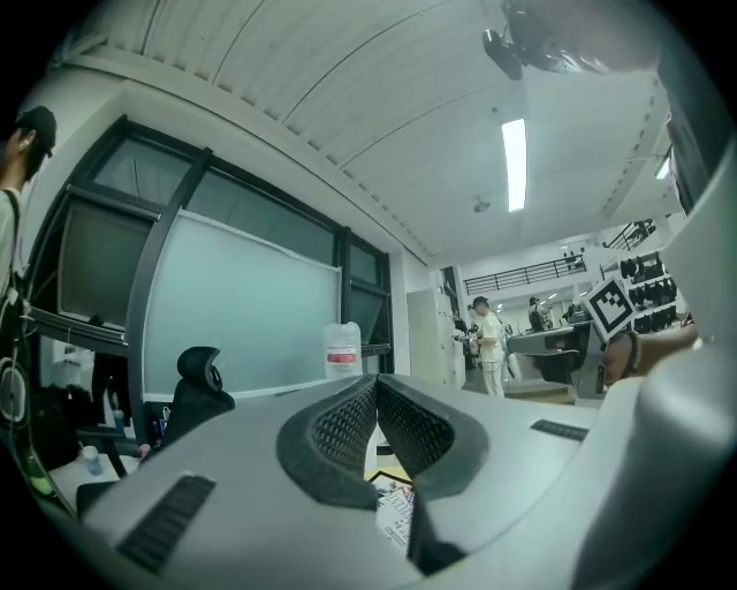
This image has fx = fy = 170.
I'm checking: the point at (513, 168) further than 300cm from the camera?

nope

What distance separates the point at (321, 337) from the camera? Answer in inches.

I'd say 64.8in.

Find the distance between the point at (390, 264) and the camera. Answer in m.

Looks like 2.724m.

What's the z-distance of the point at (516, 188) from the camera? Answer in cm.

Close to 126.8cm.

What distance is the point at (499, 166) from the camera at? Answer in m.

Roughly 1.383m from the viewpoint.

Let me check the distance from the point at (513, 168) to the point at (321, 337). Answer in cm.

It's about 235.5cm.

